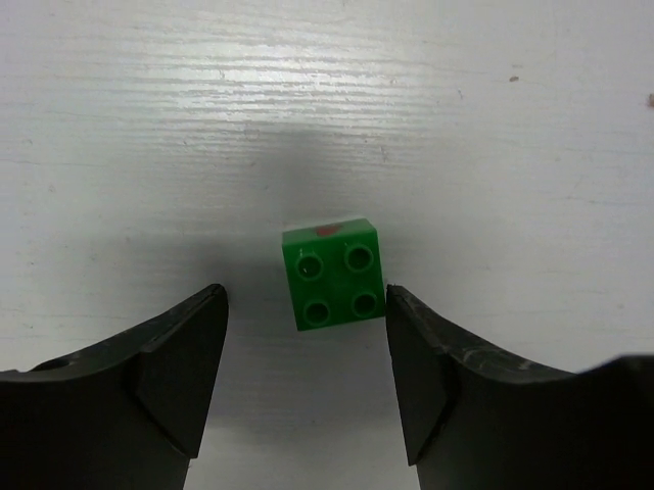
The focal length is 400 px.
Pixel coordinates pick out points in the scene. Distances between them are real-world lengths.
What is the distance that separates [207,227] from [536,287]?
0.431ft

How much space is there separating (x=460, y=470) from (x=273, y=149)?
4.29 inches

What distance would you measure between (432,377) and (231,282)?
0.290 ft

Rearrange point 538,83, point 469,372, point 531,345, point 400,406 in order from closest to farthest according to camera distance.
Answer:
point 469,372 < point 400,406 < point 538,83 < point 531,345

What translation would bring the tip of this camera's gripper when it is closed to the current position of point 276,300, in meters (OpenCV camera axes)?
(-0.011, 0.003, 0.005)

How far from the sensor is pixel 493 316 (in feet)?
0.535

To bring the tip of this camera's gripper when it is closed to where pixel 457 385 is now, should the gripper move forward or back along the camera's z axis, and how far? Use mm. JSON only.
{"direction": "back", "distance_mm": 77}

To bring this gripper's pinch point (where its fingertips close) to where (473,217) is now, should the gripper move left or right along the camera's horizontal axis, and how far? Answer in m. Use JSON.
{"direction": "right", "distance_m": 0.064}

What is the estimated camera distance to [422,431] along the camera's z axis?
0.312 feet

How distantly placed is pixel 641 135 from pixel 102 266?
0.675 feet

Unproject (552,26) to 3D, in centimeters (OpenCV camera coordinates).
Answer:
(8.0, -7.7, 13.6)

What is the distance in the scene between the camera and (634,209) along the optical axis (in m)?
0.156

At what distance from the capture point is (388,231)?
0.494 feet

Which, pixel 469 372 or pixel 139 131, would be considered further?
pixel 139 131

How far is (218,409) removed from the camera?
0.165 meters

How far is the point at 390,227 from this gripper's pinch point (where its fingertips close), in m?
0.041

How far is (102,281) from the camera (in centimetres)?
14.8

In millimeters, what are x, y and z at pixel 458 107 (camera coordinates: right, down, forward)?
(49, -50, 141)

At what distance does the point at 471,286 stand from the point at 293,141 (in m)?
0.089

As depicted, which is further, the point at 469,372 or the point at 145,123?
the point at 145,123

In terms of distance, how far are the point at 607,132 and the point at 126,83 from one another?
172mm

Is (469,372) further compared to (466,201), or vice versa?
(466,201)

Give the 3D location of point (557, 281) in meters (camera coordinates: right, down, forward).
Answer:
(0.096, 0.013, 0.161)

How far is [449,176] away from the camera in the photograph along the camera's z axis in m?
0.147

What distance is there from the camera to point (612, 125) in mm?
147

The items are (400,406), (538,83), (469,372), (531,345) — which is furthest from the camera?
(531,345)

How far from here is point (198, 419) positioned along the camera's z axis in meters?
0.116
